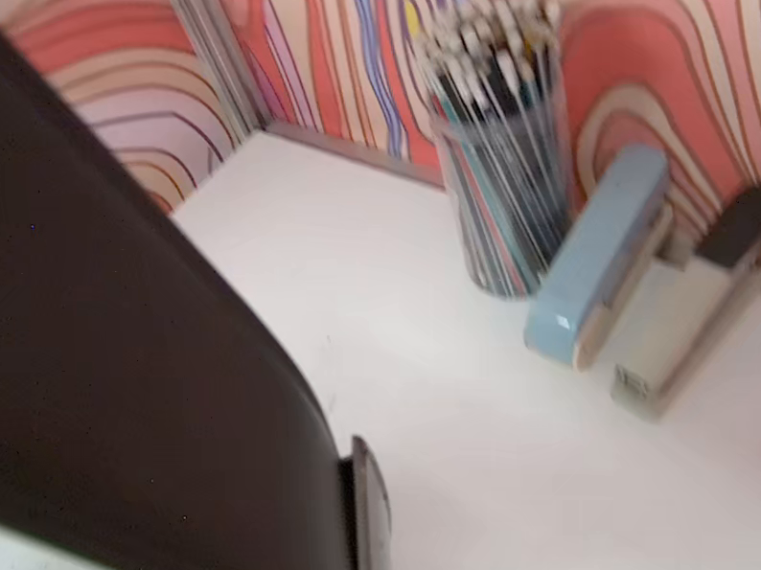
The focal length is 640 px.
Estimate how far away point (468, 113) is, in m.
0.380
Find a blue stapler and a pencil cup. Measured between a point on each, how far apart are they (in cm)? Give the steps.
Blue stapler: pixel (625, 219), depth ≈ 42.4 cm
Pencil cup: pixel (504, 160), depth ≈ 40.2 cm
Gap in the image plane ≈ 9.1 cm
Depth gap = 42.4 - 40.2 = 2.2 cm
Distance = √(gap in the image plane² + depth gap²) = √(9.1² + 2.2²) = 9.4 cm
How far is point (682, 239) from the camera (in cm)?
47.8
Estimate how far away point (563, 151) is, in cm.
41.6
